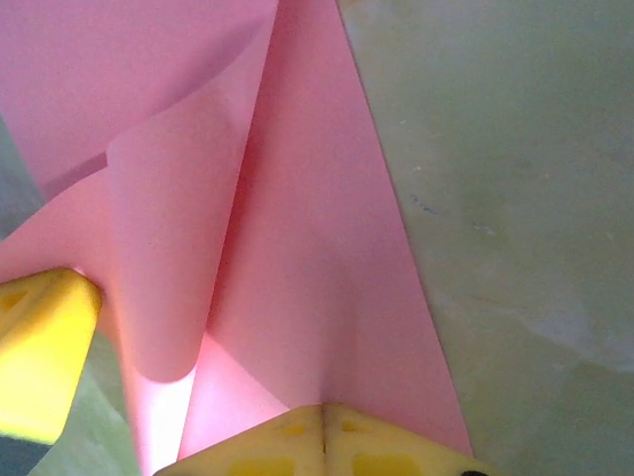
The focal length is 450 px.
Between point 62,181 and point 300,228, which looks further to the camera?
point 62,181

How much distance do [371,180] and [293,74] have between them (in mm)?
21

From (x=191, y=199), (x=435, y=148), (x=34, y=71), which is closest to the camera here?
(x=435, y=148)

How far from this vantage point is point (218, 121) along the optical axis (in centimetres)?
7.9

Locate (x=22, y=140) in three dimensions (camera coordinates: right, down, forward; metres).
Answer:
(-0.080, -0.027, 0.120)

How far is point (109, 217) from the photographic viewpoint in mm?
102

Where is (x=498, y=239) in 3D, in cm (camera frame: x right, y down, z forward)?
(2.6, 0.0, 6.3)

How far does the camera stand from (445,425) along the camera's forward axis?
0.077 metres

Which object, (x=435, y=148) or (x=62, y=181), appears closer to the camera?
(x=435, y=148)

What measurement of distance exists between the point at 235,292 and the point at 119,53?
0.054 m

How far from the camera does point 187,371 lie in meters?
0.110

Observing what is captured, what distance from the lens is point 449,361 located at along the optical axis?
0.074 metres

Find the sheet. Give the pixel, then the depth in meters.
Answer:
(312, 240), 0.079 meters

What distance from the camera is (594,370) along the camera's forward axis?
0.203 feet

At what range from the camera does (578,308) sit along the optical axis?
0.060 meters

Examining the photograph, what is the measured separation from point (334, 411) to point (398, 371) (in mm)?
16

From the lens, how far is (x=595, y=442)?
65 mm
